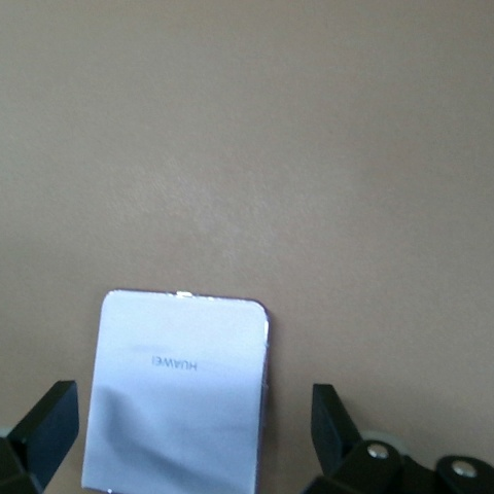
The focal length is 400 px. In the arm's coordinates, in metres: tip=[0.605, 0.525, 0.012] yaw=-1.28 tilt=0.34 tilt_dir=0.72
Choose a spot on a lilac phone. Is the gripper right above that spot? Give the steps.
Lilac phone: at (176, 392)
Spot straight below the gripper: (202, 390)
Gap right in the image ≈ -0.011 m
Gap up in the image ≈ -0.001 m
Image right, in the arm's axes = (cos(yaw), sin(yaw)) = (cos(-1.28), sin(-1.28)) = (0.287, -0.958)
Image up, in the arm's axes = (-sin(yaw), cos(yaw)) = (0.958, 0.287)
Move = gap right × image right + gap up × image up = -0.011 × (0.287, -0.958) + (-0.001) × (0.958, 0.287) = (-0.004, 0.010) m
Target = tip + move = (0.605, 0.525) + (-0.004, 0.010) = (0.601, 0.535) m
Distance to move = √((-0.004)² + 0.010²) = 0.011 m
Lined up (within 0.02 m)? 0.011 < 0.02, so yes
